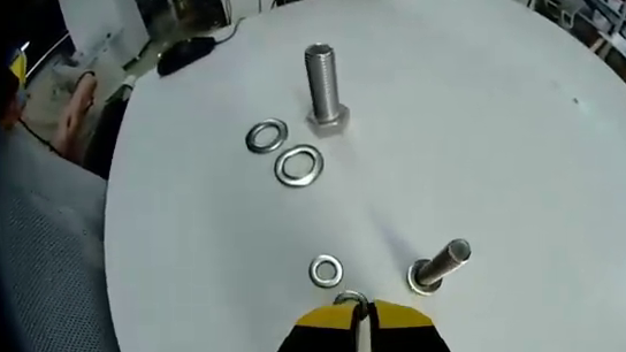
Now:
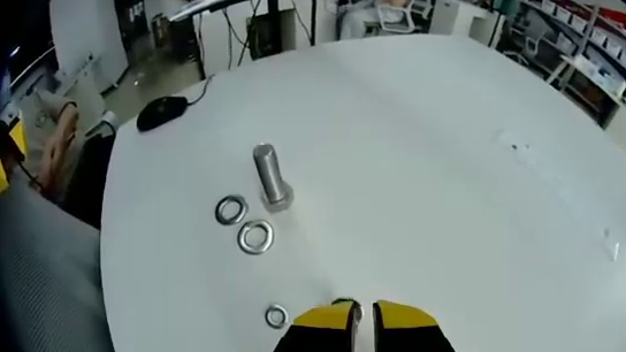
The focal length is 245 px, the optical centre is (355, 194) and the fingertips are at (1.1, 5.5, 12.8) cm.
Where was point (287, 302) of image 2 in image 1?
[340, 251]
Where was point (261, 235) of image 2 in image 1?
[306, 163]
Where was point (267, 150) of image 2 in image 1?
[324, 50]
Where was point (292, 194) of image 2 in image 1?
[348, 115]
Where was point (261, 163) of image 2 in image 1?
[314, 67]
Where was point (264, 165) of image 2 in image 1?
[317, 68]
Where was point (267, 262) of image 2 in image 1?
[313, 197]
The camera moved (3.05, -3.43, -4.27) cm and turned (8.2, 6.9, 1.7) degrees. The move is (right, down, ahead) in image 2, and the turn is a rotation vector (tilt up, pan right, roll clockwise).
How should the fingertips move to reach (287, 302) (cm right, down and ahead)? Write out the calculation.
Match in image 1: (340, 251)
Lens distortion: too large to triangulate
Depth ≈ 17.7 cm
Right of the camera ≈ -5.5 cm
Down from the camera ≈ 8.7 cm
From the fingertips = (right, down, depth) − fingertips = (-5.5, 8.7, 17.7) − (1.1, 5.5, 12.8) = (-6.6, 3.2, 4.9) cm
If I closed now, would that point be between the fingertips? no
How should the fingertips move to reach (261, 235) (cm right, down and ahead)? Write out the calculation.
Match in image 1: (306, 163)
Lens distortion: too large to triangulate
Depth ≈ 21.0 cm
Right of the camera ≈ -8.6 cm
Down from the camera ≈ 3.8 cm
From the fingertips = (right, down, depth) − fingertips = (-8.6, 3.8, 21.0) − (1.1, 5.5, 12.8) = (-9.7, -1.7, 8.2) cm
If I closed now, would that point be between the fingertips? no
